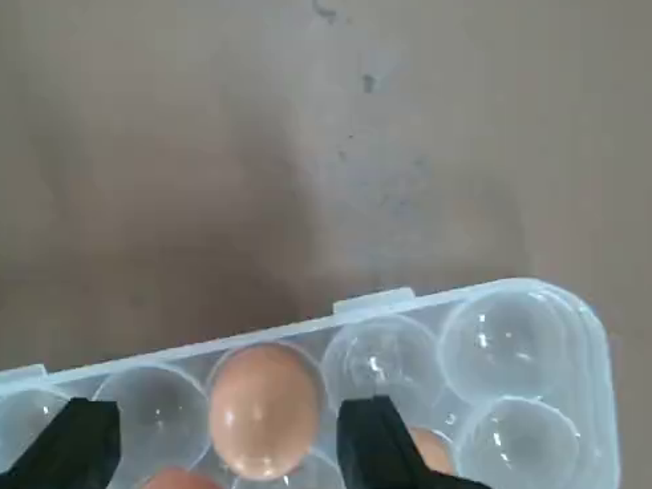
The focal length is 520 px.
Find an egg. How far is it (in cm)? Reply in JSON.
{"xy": [266, 400], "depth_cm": 18.6}
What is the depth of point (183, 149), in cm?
21.6
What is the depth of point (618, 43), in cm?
20.8
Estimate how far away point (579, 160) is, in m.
0.216
